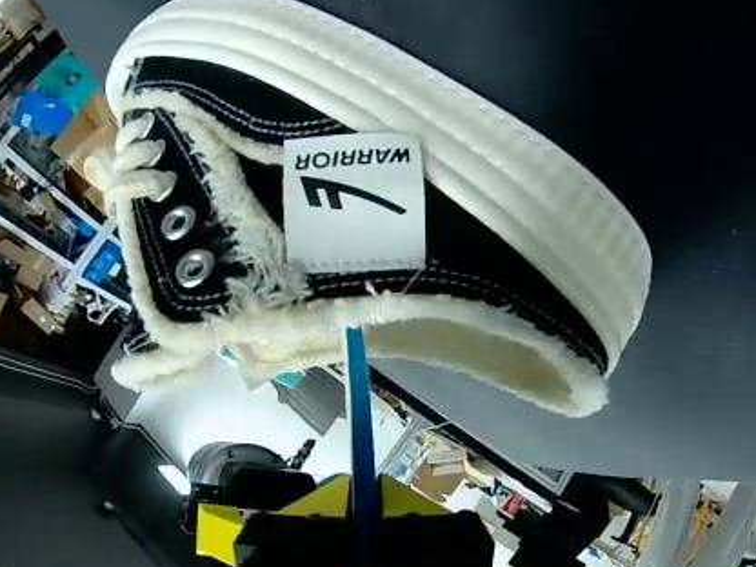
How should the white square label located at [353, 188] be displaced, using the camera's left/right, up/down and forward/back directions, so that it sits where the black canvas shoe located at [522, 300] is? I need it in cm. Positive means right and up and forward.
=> [4.2, -2.7, 0.0]
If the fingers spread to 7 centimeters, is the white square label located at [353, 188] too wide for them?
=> No.
